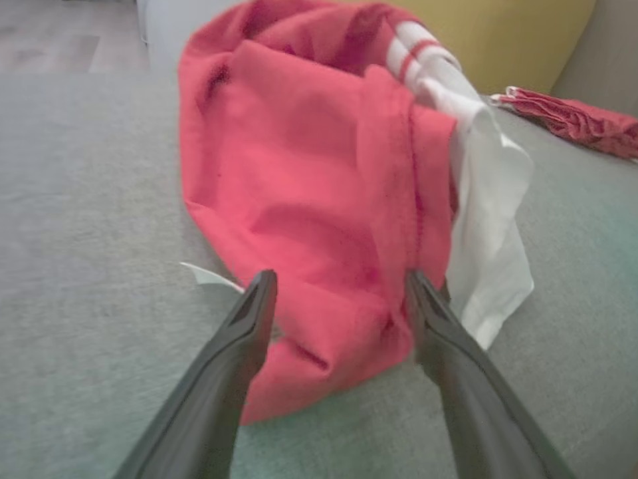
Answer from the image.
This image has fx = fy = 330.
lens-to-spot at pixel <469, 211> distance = 5 inches
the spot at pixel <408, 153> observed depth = 4 inches
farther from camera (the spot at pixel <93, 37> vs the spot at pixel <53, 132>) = the spot at pixel <93, 37>
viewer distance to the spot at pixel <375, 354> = 5 inches
